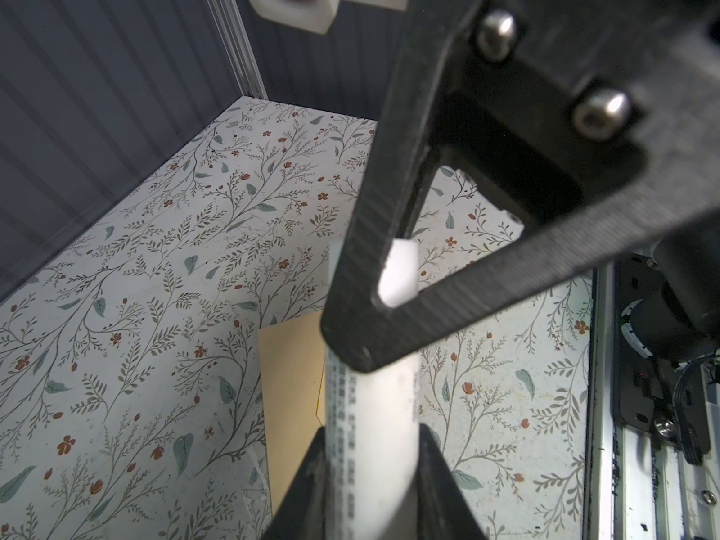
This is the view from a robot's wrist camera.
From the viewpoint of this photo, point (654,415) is 0.27 metres away.
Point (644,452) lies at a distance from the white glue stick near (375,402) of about 0.34 metres.
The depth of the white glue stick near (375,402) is 0.07 metres.
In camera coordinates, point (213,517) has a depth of 0.27 metres.
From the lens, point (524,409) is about 0.29 metres away.
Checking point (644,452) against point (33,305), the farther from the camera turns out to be point (33,305).
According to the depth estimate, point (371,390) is 0.07 metres from the camera.
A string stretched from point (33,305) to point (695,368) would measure 0.77 metres.
